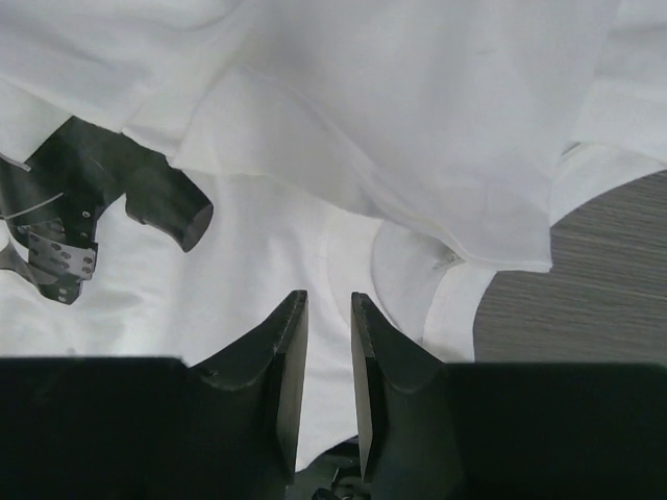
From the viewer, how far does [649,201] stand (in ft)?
0.652

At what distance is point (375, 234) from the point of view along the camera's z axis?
0.669 ft

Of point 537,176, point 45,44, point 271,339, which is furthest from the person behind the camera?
point 537,176

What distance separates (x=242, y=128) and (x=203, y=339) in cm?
13.2

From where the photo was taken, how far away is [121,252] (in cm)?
20.5

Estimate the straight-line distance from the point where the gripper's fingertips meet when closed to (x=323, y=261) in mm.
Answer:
64

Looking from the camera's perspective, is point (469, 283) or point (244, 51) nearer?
point (244, 51)

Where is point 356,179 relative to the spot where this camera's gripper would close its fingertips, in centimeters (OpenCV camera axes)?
(1.2, -4.8, 2.5)

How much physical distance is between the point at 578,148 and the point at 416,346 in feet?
0.478

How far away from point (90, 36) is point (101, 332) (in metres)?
0.161

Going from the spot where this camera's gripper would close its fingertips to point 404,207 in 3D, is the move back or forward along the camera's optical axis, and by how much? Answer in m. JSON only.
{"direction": "forward", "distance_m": 0.024}

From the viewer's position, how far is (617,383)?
0.034 meters

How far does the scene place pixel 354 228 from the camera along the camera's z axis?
0.662 ft

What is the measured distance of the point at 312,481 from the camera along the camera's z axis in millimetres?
332

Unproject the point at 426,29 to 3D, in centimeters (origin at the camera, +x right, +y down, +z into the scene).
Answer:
(3.5, -8.4, 15.5)

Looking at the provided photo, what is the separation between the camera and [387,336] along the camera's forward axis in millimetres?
96

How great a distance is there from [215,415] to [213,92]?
14.6 cm

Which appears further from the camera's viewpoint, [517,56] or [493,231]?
[493,231]

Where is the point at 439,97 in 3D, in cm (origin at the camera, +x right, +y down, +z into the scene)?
(4.3, -6.3, 16.9)

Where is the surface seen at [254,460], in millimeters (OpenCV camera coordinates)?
(-13, 35, 68)

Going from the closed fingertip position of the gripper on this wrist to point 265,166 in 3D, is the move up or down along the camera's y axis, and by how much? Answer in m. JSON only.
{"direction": "up", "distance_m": 0.054}

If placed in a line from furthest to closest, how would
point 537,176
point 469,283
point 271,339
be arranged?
point 469,283, point 537,176, point 271,339

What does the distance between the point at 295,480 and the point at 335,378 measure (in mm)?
127

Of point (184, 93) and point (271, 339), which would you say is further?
point (184, 93)

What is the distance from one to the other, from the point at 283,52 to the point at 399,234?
9.8 centimetres

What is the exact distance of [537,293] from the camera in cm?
23.0

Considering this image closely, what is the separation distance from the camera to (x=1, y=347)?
24.2 cm
